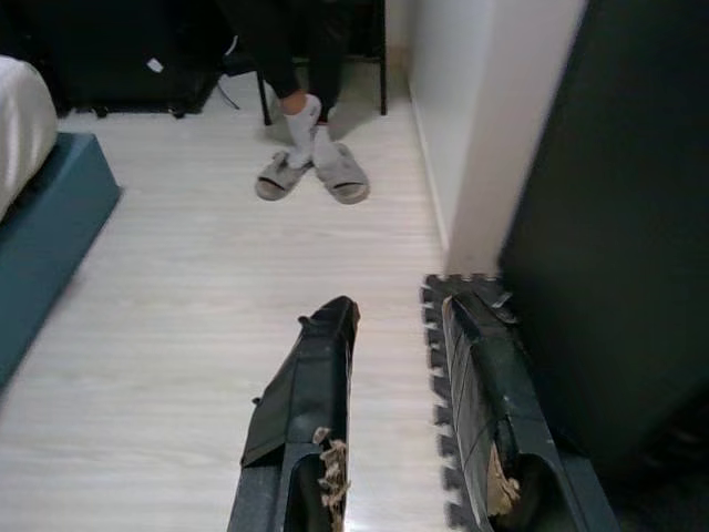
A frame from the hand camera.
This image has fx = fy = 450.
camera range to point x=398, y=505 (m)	0.723
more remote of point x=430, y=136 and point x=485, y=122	point x=430, y=136
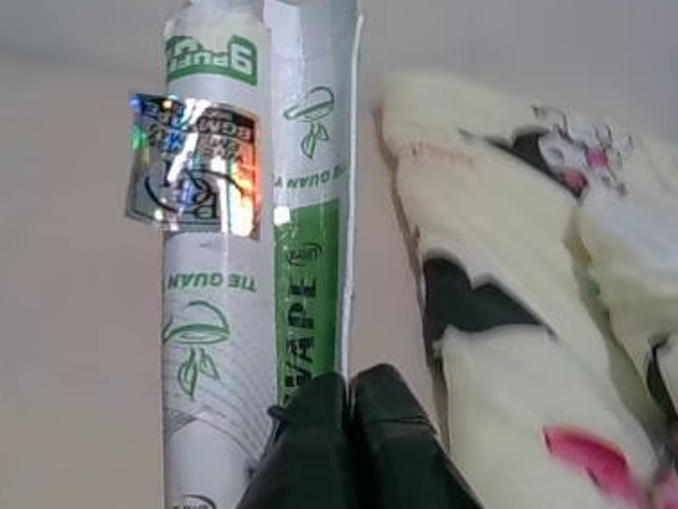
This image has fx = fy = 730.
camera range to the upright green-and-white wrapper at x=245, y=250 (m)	0.124
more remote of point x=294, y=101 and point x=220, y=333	point x=294, y=101
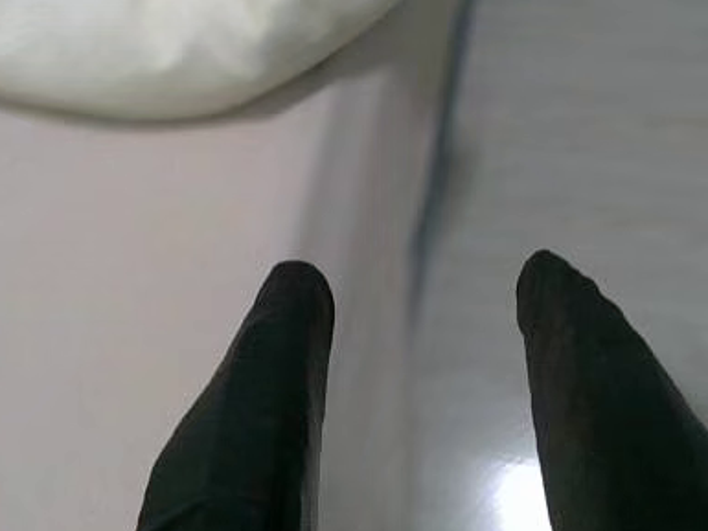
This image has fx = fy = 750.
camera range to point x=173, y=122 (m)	0.391
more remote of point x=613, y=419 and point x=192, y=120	point x=192, y=120
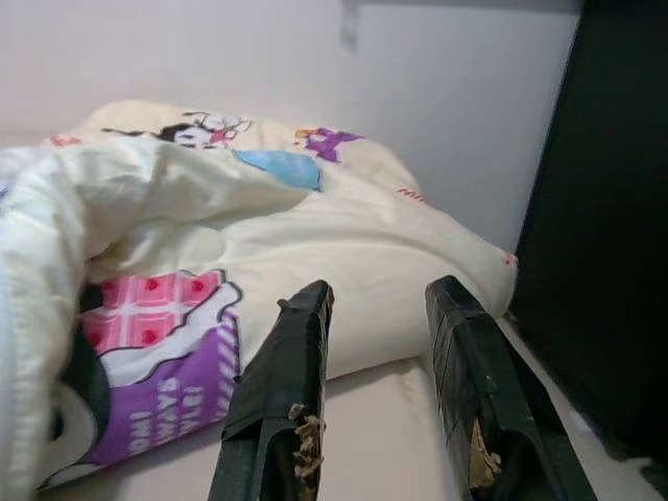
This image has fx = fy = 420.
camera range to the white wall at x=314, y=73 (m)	0.880
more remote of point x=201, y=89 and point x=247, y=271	point x=201, y=89
